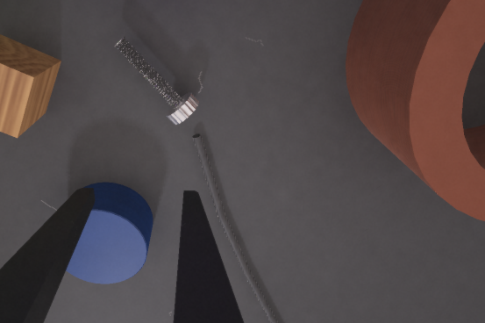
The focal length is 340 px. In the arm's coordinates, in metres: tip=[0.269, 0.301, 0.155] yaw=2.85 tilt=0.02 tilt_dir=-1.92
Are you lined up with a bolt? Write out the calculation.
Bolt: at (160, 85)
Where the gripper would land: (164, 104)
Offset right in the image: about 0.000 m
Offset up in the image: about 0.011 m
Image right, in the arm's axes = (cos(yaw), sin(yaw)) = (cos(2.85), sin(2.85)) = (-0.958, 0.287)
Image up, in the arm's axes = (-sin(yaw), cos(yaw)) = (-0.287, -0.958)
Move = offset right * image right + offset up * image up = 0.000 * (-0.958, 0.287) + 0.011 * (-0.287, -0.958) = (-0.003, -0.011) m
New position = tip + move = (0.269, 0.301) + (-0.003, -0.011) = (0.266, 0.290) m
Distance to move = sqrt((-0.003)^2 + (-0.011)^2) = 0.011 m
Lined up (within 0.02 m)? 0.011 < 0.02, so yes
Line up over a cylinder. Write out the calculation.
Cylinder: at (113, 236)
Where the gripper would land: (164, 104)
Offset right in the image: about -0.021 m
Offset up in the image: about -0.055 m
Image right, in the arm's axes = (cos(yaw), sin(yaw)) = (cos(2.85), sin(2.85)) = (-0.958, 0.287)
Image up, in the arm's axes = (-sin(yaw), cos(yaw)) = (-0.287, -0.958)
Move = offset right * image right + offset up * image up = -0.021 * (-0.958, 0.287) + (-0.055) * (-0.287, -0.958) = (0.036, 0.047) m
New position = tip + move = (0.269, 0.301) + (0.036, 0.047) = (0.305, 0.348) m
Distance to move = sqrt(0.036^2 + 0.047^2) = 0.059 m
Lined up to begin with (within 0.02 m)? 0.059 >= 0.02, so no
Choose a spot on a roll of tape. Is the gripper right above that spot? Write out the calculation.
Roll of tape: at (434, 57)
Where the gripper would land: (164, 104)
Offset right in the image: about 0.080 m
Offset up in the image: about 0.033 m
Image right, in the arm's axes = (cos(yaw), sin(yaw)) = (cos(2.85), sin(2.85)) = (-0.958, 0.287)
Image up, in the arm's axes = (-sin(yaw), cos(yaw)) = (-0.287, -0.958)
Move = offset right * image right + offset up * image up = 0.080 * (-0.958, 0.287) + 0.033 * (-0.287, -0.958) = (-0.086, -0.009) m
New position = tip + move = (0.269, 0.301) + (-0.086, -0.009) = (0.183, 0.292) m
Distance to move = sqrt((-0.086)^2 + (-0.009)^2) = 0.086 m
Lined up (within 0.02 m)? 0.086 >= 0.02, so no
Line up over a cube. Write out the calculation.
Cube: at (2, 83)
Where the gripper would land: (164, 104)
Offset right in the image: about -0.054 m
Offset up in the image: about 0.016 m
Image right, in the arm's axes = (cos(yaw), sin(yaw)) = (cos(2.85), sin(2.85)) = (-0.958, 0.287)
Image up, in the arm's axes = (-sin(yaw), cos(yaw)) = (-0.287, -0.958)
Move = offset right * image right + offset up * image up = -0.054 * (-0.958, 0.287) + 0.016 * (-0.287, -0.958) = (0.047, -0.031) m
New position = tip + move = (0.269, 0.301) + (0.047, -0.031) = (0.316, 0.270) m
Distance to move = sqrt(0.047^2 + (-0.031)^2) = 0.056 m
Lined up to begin with (within 0.02 m)? 0.056 >= 0.02, so no
